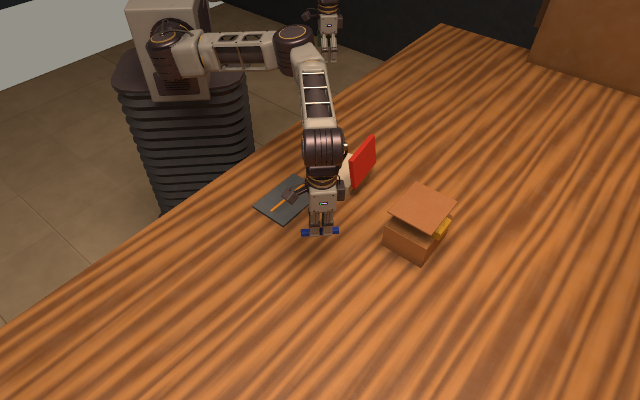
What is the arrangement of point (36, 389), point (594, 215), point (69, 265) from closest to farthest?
1. point (36, 389)
2. point (594, 215)
3. point (69, 265)

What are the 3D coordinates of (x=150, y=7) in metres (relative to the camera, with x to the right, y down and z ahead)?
(-0.463, -0.526, 1.136)

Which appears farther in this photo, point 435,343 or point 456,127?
point 456,127

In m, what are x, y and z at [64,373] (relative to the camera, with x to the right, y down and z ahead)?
(-0.530, 0.360, 0.863)

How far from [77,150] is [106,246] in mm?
931

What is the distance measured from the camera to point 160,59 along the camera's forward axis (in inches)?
43.01

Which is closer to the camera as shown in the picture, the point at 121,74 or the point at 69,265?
the point at 121,74

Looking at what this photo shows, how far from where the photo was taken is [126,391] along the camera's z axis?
840mm

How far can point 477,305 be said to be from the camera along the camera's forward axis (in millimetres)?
983

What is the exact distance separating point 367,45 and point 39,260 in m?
2.94

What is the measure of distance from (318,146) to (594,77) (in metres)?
1.50

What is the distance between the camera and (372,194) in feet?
4.06

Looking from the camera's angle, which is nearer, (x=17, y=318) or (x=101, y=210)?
(x=17, y=318)

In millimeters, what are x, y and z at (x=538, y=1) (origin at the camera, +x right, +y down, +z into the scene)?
(1399, -1271, 2664)

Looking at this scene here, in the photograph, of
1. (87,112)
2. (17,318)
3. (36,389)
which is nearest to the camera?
(36,389)

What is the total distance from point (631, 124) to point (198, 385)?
5.413 ft

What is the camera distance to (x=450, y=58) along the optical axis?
183.2cm

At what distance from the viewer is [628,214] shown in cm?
119.2

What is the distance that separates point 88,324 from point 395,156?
974 mm

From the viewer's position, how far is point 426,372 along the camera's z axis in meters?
0.87

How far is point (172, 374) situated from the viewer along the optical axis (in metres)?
0.86

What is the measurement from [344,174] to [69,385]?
0.84 metres

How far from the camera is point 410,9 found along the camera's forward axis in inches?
127.59
